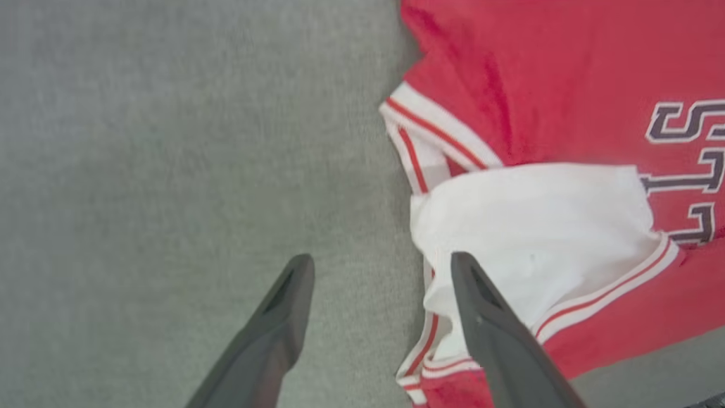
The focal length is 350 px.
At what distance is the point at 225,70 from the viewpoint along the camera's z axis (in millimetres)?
181

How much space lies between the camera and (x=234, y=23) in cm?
18.0

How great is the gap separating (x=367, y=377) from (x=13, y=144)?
22.8 cm

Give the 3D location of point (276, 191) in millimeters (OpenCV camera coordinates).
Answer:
(-45, -7, 185)

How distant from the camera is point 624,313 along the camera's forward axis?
20.1 cm

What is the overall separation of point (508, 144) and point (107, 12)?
21.9 centimetres

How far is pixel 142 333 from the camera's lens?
19.2 centimetres

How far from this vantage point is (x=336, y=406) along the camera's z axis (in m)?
0.207

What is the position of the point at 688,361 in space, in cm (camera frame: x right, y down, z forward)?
(23.6, 11.5, 22.4)

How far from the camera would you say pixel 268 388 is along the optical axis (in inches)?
2.87

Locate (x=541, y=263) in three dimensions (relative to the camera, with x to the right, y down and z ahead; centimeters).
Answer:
(9.6, 3.2, 17.8)

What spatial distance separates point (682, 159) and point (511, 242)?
0.131 meters

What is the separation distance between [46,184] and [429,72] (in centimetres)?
20.6

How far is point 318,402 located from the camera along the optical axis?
205 millimetres

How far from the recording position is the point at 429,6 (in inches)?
6.97

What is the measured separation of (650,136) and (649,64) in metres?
0.042

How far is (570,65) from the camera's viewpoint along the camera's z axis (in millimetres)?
183

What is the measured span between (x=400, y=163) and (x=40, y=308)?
0.208 metres
